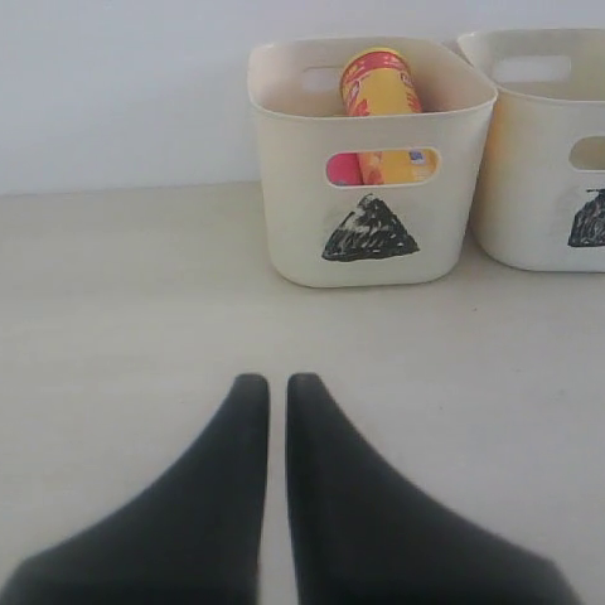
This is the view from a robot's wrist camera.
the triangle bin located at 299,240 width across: 160 millimeters
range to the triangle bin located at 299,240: 479 millimeters
